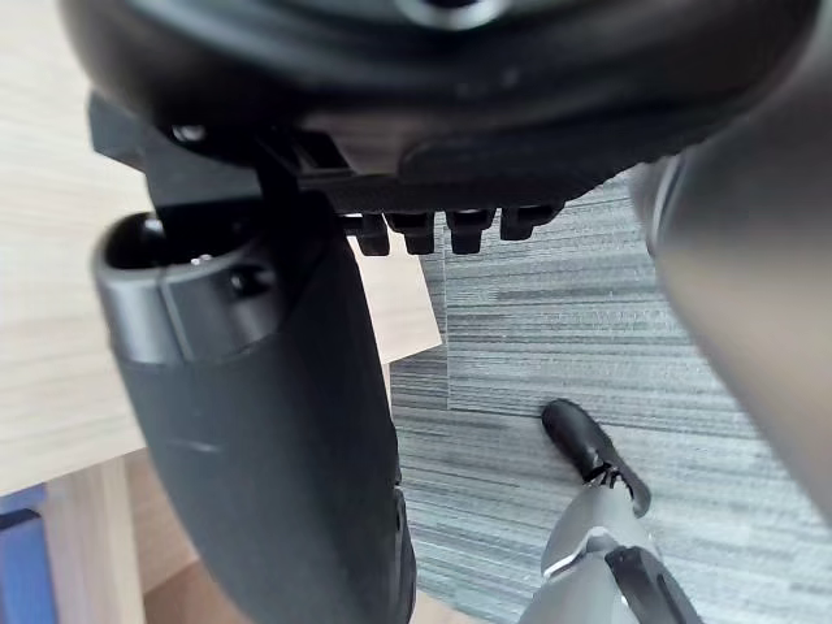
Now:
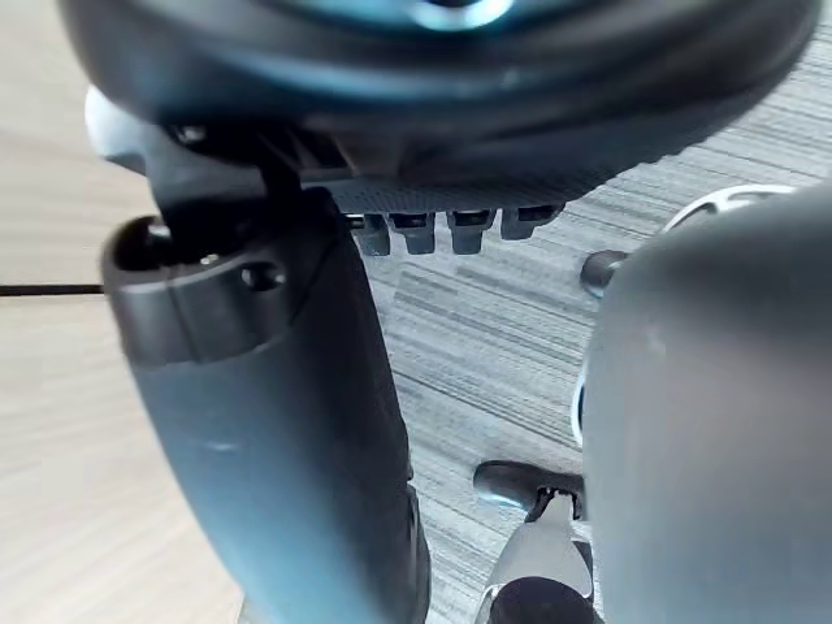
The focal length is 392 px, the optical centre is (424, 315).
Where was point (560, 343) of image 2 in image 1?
[626, 328]
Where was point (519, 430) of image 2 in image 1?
[620, 431]
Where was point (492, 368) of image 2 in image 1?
[567, 377]
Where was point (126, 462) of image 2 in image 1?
hidden
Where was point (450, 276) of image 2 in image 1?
[493, 303]
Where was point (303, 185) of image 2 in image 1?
on the gripper
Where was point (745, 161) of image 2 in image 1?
hidden
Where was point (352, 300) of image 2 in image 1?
on the gripper
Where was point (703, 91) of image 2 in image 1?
on the gripper
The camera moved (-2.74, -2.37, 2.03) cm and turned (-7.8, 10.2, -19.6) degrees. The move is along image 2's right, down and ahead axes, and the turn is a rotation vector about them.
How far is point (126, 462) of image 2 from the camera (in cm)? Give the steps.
In image 1: hidden, so can't triangulate
Depth ≈ 48.7 cm
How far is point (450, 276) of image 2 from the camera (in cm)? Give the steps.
In image 1: (493, 303)
Lens distortion: small
Corrected for the turn = (493, 303) rotated by (7.8, -10.2, 19.6) degrees = (433, 263)
Shift in x = 433 - 450 = -17 px
Pixels from centre = 433 - 424 = 9 px
Depth = (focal length * move right - pixels from centre * move ahead) / shift = (392 * (-2.74) - 9 * 2.03) / (-17) = (-1074.08 - 18.27) / (-17) = -1092.35 / (-17) = 64.3 cm
